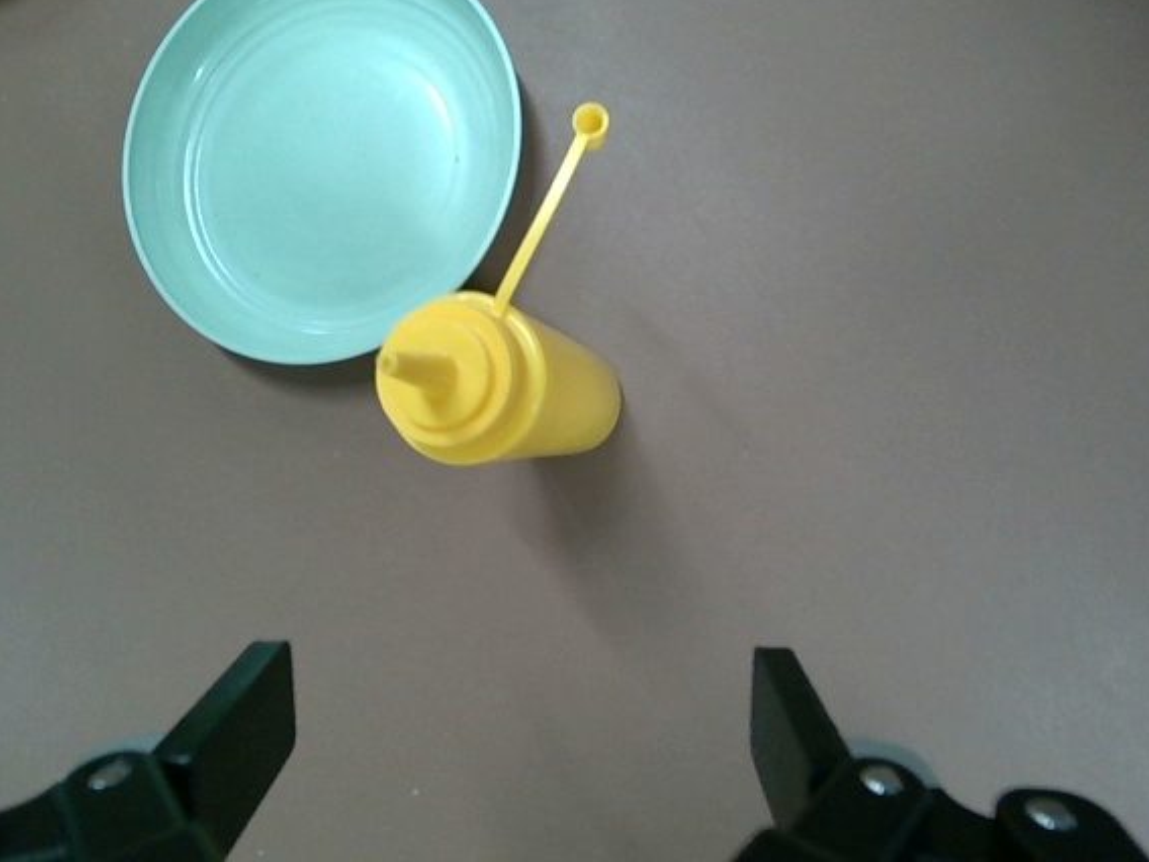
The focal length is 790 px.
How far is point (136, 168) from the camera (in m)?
0.375
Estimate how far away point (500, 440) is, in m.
0.208
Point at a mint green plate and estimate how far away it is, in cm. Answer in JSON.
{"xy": [322, 148], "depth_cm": 37.7}
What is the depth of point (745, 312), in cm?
33.6
